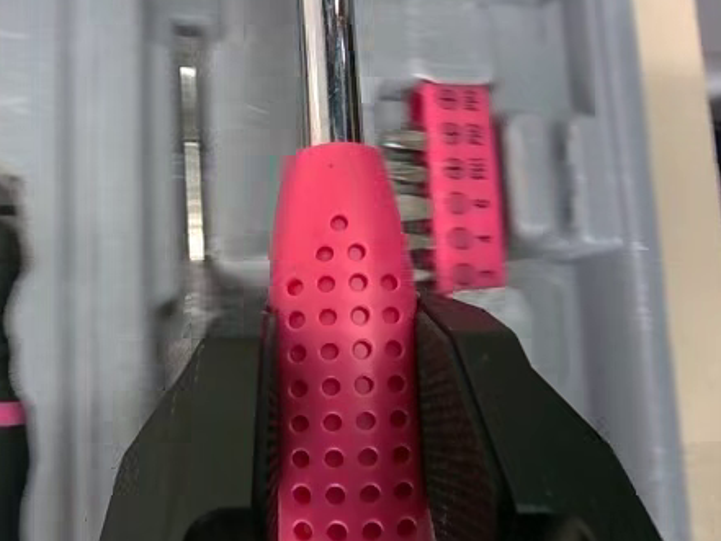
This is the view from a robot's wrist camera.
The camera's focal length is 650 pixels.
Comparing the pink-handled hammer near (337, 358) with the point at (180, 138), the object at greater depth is the point at (180, 138).
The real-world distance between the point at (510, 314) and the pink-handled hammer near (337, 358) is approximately 5.5 centimeters.
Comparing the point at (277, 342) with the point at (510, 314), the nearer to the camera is the point at (277, 342).
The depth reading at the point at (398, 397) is 8.7 centimeters.
